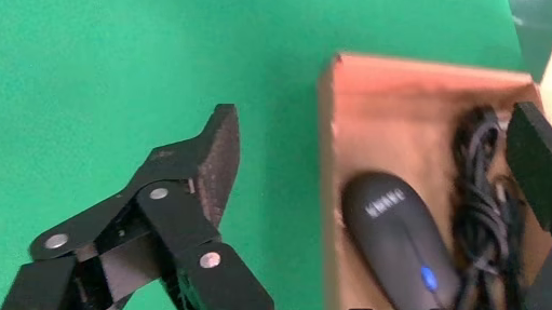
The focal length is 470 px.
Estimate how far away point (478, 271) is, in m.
0.339
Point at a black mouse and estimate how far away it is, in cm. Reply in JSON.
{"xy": [389, 221], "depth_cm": 33.1}
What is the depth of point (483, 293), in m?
0.342
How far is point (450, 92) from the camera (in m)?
0.411
